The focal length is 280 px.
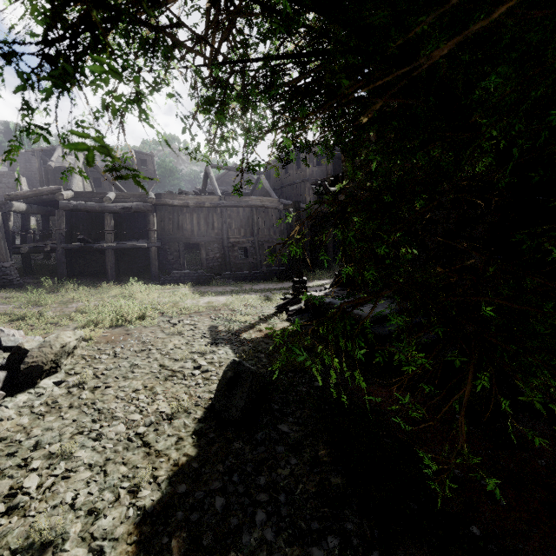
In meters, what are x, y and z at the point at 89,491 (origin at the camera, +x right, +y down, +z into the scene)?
(-2.52, 2.85, 3.71)

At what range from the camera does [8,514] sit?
3.40 meters

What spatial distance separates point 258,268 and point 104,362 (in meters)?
15.6

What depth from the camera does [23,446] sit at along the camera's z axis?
14.3ft

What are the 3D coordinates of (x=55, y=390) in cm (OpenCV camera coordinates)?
(-457, 231, 571)

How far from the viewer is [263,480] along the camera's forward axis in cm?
402

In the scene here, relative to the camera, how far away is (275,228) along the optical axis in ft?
72.7

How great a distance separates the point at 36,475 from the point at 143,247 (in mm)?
13575

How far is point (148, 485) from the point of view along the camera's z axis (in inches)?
153

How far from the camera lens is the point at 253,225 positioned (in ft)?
70.5

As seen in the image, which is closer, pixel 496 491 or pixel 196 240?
pixel 496 491

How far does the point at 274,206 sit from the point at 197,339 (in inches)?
608

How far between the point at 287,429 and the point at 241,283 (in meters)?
12.6

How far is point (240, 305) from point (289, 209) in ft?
16.6

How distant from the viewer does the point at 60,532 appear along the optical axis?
324cm

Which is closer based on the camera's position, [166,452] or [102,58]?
[102,58]

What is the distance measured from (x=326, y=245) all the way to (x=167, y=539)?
2582 cm

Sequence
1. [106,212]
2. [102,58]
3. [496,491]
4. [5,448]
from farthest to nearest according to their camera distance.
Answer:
[106,212] > [5,448] > [496,491] > [102,58]

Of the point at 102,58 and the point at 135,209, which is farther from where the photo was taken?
the point at 135,209

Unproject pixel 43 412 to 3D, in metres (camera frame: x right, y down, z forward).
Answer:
(-4.31, 2.47, 5.11)

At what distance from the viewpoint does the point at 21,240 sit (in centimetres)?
1638

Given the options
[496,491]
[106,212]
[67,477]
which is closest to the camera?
[496,491]

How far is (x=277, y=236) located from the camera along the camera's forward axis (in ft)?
73.5
